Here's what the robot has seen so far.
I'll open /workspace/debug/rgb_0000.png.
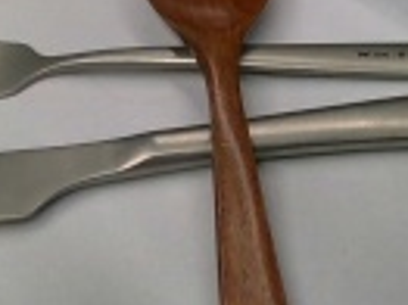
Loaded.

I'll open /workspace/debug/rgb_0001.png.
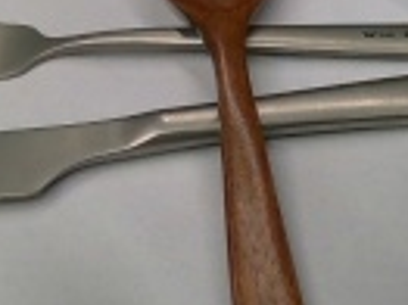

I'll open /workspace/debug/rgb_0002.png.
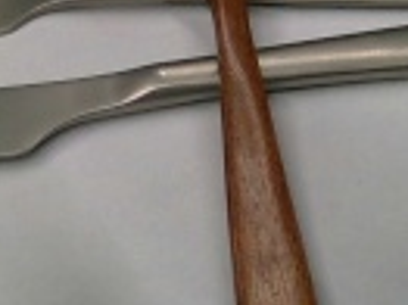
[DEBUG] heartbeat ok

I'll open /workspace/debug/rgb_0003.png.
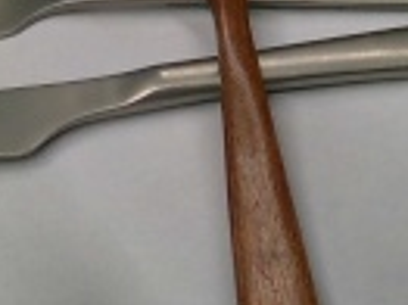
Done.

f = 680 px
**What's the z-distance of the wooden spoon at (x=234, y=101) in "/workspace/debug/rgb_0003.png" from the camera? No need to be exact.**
156 mm

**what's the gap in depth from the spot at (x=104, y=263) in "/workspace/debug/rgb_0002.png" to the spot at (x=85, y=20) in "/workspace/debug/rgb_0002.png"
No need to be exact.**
42 mm

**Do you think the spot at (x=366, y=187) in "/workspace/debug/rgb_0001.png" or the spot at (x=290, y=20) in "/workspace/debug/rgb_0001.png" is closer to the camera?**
The spot at (x=366, y=187) in "/workspace/debug/rgb_0001.png"

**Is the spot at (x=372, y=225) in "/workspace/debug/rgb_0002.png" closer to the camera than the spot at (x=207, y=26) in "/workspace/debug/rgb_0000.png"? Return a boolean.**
True

